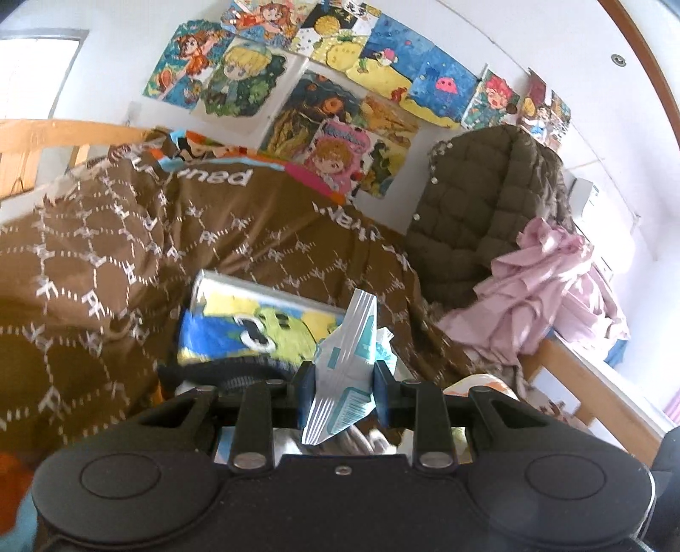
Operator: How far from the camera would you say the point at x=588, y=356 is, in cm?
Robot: 62.6 centimetres
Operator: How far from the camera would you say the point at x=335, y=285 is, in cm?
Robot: 69.7 centimetres
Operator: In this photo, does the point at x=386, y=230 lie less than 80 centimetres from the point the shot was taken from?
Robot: no
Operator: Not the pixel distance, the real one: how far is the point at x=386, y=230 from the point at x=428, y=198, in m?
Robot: 0.279 metres
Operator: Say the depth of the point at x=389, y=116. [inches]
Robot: 44.0 inches
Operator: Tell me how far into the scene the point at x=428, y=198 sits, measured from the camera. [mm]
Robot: 998 millimetres
